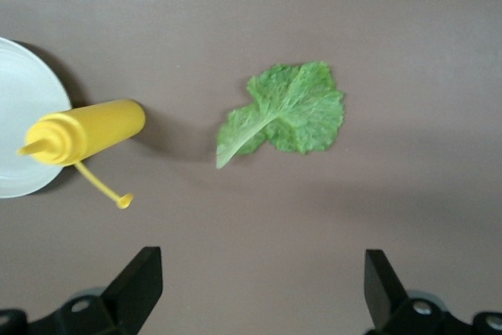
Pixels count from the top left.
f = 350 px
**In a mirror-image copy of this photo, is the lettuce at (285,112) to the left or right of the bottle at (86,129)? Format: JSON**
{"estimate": "left"}

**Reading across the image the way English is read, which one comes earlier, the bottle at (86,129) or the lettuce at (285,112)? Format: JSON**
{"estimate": "the bottle"}

